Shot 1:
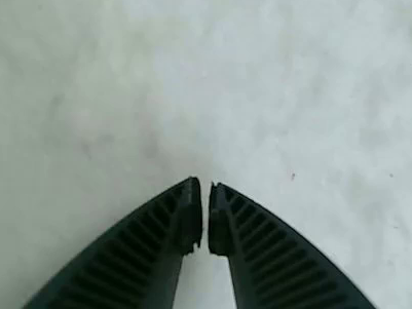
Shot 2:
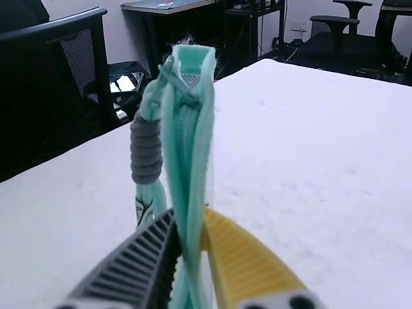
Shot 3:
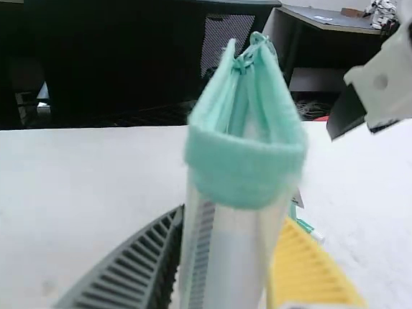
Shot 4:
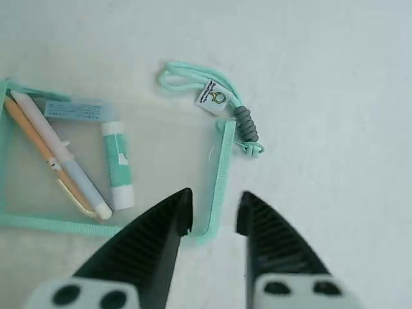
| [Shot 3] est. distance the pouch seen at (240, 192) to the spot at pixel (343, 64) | 2.552 meters |
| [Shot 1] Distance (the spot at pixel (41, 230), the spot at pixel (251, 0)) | 0.122 meters |
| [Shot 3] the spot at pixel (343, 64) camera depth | 2.348 meters |
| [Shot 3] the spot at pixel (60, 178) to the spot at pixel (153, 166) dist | 0.114 meters |
